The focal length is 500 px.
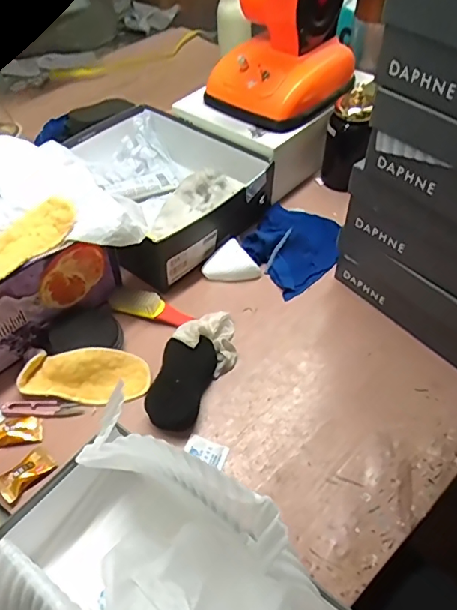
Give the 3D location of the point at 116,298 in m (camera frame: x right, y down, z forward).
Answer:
(-0.159, -0.008, 0.710)

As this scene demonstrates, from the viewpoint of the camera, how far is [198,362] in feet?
2.08

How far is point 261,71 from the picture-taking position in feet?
2.61

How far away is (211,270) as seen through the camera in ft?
2.46

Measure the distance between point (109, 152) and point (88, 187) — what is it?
0.26m

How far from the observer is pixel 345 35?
101.1 cm

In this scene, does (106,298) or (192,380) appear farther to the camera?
(106,298)

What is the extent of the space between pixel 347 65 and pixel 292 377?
52.8 cm

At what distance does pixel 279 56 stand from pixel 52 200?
42.0cm

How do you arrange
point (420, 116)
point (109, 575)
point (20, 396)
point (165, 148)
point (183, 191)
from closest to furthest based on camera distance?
point (109, 575)
point (420, 116)
point (20, 396)
point (183, 191)
point (165, 148)

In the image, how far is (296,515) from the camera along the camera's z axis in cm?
52.1

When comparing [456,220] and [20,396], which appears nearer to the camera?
[456,220]

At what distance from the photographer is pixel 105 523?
19.81 inches

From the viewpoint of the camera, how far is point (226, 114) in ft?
2.73

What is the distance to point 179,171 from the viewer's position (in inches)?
36.23

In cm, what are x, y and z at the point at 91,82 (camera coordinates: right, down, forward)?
(-31.0, -49.9, 115.7)

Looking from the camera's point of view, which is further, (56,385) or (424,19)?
(56,385)

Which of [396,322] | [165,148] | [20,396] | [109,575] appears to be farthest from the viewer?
[165,148]

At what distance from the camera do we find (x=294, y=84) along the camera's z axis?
79.7cm

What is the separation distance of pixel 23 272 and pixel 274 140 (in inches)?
16.91

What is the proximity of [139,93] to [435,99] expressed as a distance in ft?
2.73

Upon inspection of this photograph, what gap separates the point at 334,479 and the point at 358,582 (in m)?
0.10

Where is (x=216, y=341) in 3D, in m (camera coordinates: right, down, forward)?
(-0.016, 0.048, 0.651)
